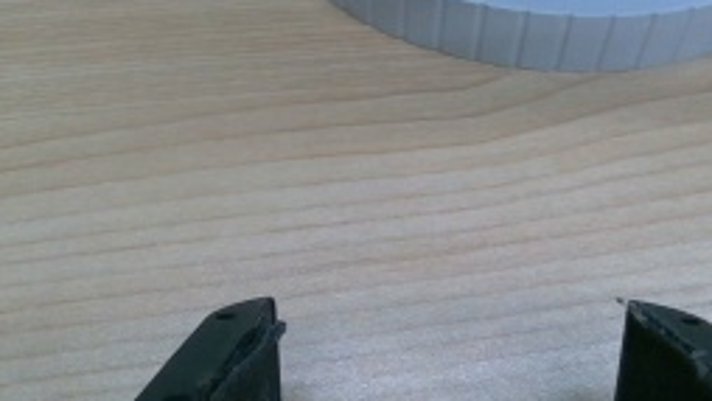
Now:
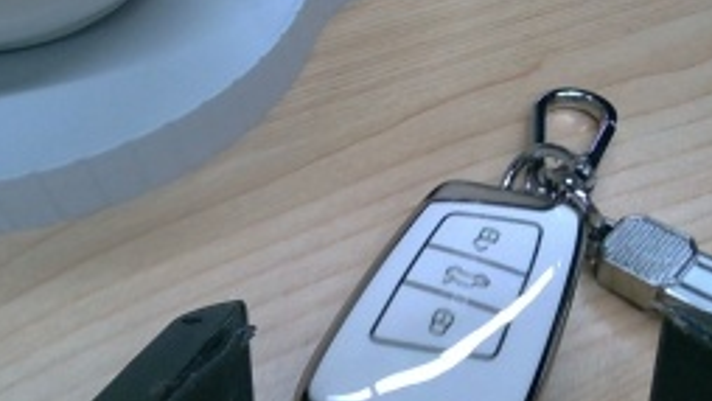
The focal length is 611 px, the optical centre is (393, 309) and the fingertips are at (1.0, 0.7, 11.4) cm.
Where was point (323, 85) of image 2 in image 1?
out of view
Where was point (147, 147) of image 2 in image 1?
[700, 17]
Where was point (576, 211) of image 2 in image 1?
out of view
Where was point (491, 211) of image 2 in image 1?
out of view
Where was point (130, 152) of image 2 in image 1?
[688, 18]
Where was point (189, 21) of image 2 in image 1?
out of view
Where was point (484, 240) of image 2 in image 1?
out of view
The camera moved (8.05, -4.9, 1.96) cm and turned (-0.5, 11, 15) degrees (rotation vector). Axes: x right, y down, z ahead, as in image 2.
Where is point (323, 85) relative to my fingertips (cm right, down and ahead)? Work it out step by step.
In image 1: out of view, so can't triangulate
Depth ≈ 16.7 cm
Right of the camera = (x − centre x) × depth ÷ focal length = (323 − 393) × 16.7 ÷ 611 = -1.9 cm
Down from the camera = (y − centre y) × depth ÷ focal length = (85 − 309) × 16.7 ÷ 611 = -6.1 cm
From the fingertips = (right, down, depth) − fingertips = (-1.9, -6.1, 16.7) − (1.0, 0.7, 11.4) = (-2.9, -6.8, 5.3) cm
Would closing now pinch that exact spot? no
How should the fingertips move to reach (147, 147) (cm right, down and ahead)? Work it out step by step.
In image 1: (700, 17)
Lens distortion: small
Without the rotation = (700, 17) rotated by (0.5, -11, -15) degrees = (487, -22)
Parallax in x = 487 − 147 = 340 px
Pixels from centre = 487 − 393 = 94 px
Depth = (focal length × move right − pixels from centre × move ahead) ÷ parallax = (611 × 8.05 − 94 × 1.96) ÷ 340 = (4918.55 − 184.24) ÷ 340 = 4734.31 ÷ 340 = 13.9 cm
Right of the camera = (x − centre x) × depth ÷ focal length = (147 − 393) × 13.9 ÷ 611 = -5.6 cm
Down from the camera = (y − centre y) × depth ÷ focal length = (147 − 309) × 13.9 ÷ 611 = -3.7 cm
From the fingertips = (right, down, depth) − fingertips = (-5.6, -3.7, 13.9) − (1.0, 0.7, 11.4) = (-6.6, -4.4, 2.5) cm
Would closing now pinch that exact spot? no
